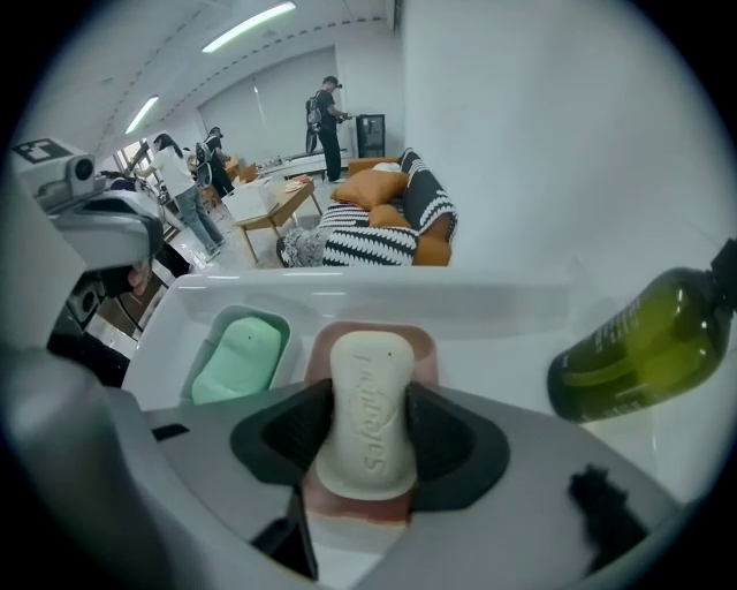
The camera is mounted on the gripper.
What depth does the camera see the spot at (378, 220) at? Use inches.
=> About 26.9 inches
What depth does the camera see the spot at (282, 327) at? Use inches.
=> About 4.7 inches
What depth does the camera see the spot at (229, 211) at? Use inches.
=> About 39.1 inches
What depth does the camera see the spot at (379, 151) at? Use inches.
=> About 84.0 inches
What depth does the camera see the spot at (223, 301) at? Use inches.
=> About 5.7 inches
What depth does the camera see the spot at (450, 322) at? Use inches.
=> About 5.0 inches
